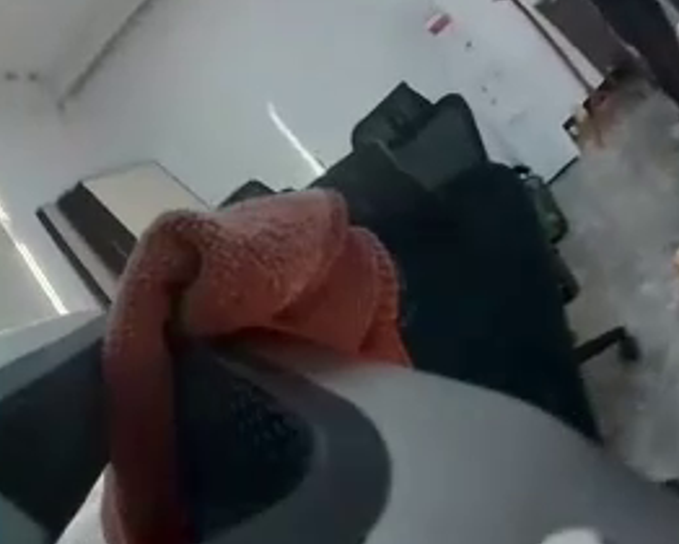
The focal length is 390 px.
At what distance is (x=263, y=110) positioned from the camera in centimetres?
255.6

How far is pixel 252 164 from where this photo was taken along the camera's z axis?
2.724 metres

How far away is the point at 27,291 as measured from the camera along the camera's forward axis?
1.756 m

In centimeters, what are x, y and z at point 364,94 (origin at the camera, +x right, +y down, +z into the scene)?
(21.7, -109.9, 246.8)

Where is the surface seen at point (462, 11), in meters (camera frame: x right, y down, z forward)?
(0.882, -1.471, 2.206)

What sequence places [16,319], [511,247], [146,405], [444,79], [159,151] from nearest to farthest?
[146,405] < [511,247] < [16,319] < [444,79] < [159,151]

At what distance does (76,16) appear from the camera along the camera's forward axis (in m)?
1.973

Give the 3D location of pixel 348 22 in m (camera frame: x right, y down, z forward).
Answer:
(0.172, -1.549, 2.288)

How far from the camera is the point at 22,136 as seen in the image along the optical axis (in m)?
2.068

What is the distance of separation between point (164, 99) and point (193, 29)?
0.594m

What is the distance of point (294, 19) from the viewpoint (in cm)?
229.3

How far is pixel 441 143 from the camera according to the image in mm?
1403

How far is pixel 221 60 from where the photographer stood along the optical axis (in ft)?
7.947

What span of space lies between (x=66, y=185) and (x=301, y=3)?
6.977ft

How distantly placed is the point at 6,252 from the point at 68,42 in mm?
1820

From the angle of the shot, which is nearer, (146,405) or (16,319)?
(146,405)

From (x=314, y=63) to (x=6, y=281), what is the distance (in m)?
2.349

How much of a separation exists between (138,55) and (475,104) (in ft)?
7.988

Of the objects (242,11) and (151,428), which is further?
(242,11)

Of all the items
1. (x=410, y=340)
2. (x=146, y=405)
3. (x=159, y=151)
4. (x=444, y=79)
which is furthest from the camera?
(x=159, y=151)

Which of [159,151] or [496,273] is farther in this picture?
[159,151]

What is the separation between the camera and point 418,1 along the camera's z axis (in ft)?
7.238

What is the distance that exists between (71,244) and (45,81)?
5.466 feet
